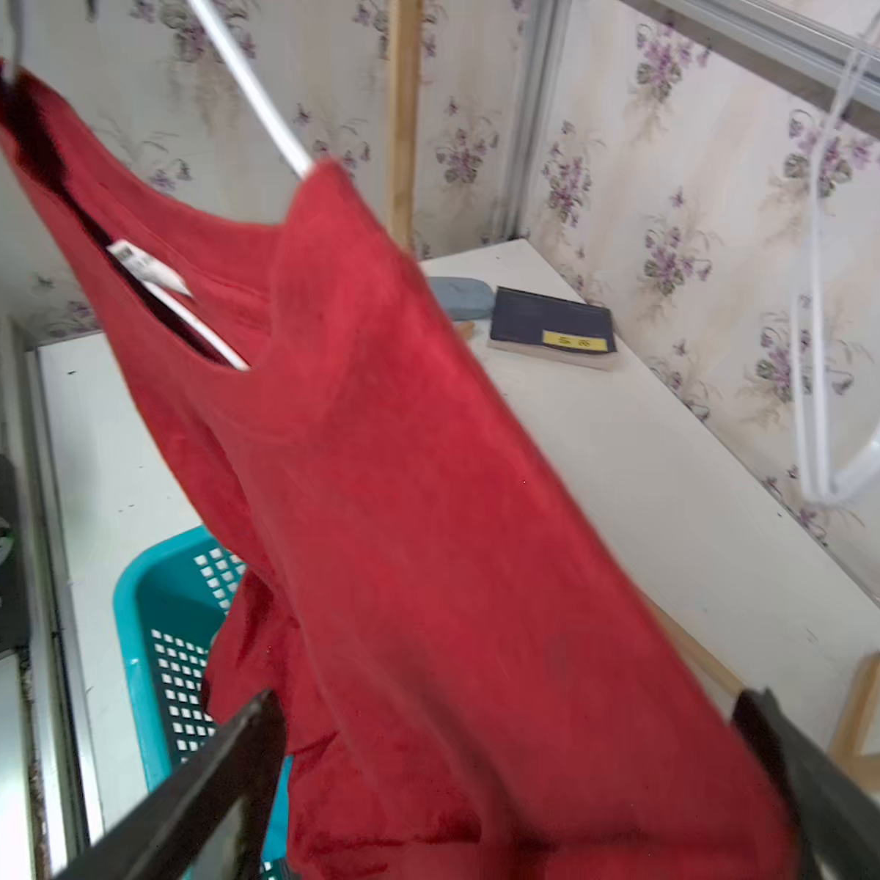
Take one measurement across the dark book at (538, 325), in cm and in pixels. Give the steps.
Physical span ≈ 18.4 cm
Edge pixels: (492, 316), (615, 340)
Apparent span = sqrt((615 - 492)^2 + (340 - 316)^2) = 125 px
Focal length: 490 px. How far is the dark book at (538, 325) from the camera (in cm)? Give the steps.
Depth = focal length * physical span / apparent span = 490 * 18.4 / 125 = 72.1 cm
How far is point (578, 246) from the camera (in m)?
0.81
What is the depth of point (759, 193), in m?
0.56
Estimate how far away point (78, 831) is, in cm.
34.6
